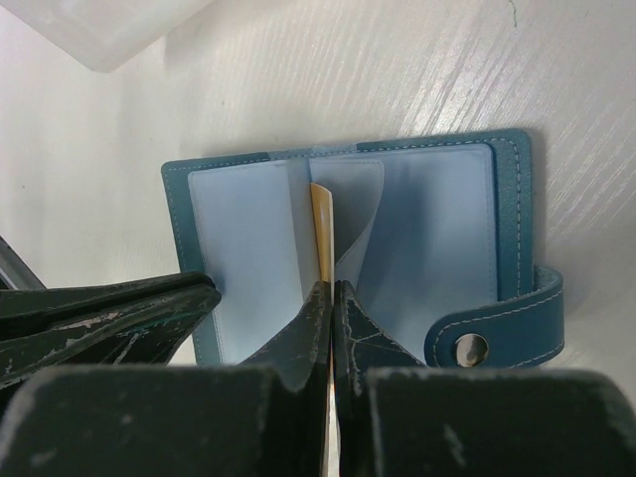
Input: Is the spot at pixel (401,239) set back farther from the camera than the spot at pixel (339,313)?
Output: yes
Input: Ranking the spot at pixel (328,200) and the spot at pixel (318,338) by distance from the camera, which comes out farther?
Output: Farther: the spot at pixel (328,200)
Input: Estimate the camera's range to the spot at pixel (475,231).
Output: Its depth is about 5 inches.
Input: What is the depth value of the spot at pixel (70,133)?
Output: It's about 11 inches away.
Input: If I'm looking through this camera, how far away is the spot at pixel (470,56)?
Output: 5 inches, roughly.
